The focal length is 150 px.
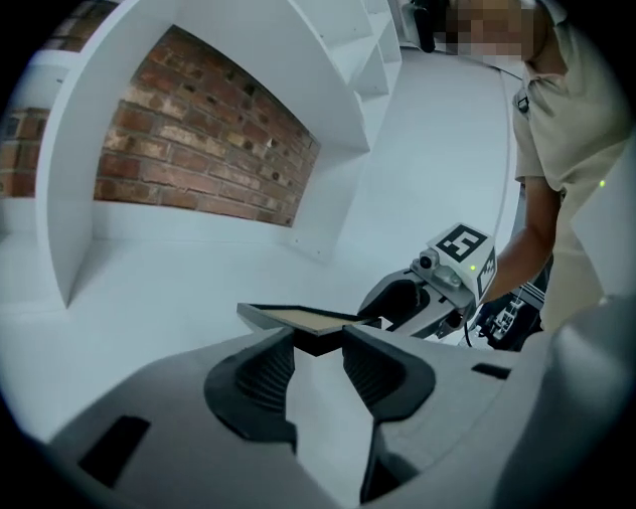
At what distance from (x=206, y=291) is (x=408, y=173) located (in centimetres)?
76.6

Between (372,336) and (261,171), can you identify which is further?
(261,171)

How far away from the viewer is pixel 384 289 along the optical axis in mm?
207

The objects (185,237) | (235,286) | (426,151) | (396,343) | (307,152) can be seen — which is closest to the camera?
(396,343)

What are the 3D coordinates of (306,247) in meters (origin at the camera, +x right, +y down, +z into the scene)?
(-0.055, -0.031, 0.720)

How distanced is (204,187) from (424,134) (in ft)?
3.146

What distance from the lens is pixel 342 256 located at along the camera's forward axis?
2.159 ft

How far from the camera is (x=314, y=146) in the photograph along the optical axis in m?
0.736

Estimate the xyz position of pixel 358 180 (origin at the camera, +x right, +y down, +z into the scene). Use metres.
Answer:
(0.174, -0.318, 0.599)

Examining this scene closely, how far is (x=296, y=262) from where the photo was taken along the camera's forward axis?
0.560m

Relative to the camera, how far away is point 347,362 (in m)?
0.101

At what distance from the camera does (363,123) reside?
39.1 cm

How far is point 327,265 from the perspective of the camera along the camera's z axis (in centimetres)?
67.6

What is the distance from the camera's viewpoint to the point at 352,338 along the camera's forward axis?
3.83 inches

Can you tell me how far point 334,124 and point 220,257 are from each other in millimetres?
578

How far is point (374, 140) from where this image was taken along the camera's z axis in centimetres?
54.2

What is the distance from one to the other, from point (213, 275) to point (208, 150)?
0.389 metres

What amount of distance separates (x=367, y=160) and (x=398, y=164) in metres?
0.132

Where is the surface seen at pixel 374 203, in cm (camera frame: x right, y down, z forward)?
(23.7, -21.3, 59.2)

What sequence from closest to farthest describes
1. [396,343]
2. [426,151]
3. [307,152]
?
[396,343]
[426,151]
[307,152]

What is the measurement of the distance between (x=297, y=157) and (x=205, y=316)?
76.0 centimetres

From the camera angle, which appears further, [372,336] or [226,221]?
[226,221]

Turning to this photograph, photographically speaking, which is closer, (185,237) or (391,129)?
(185,237)
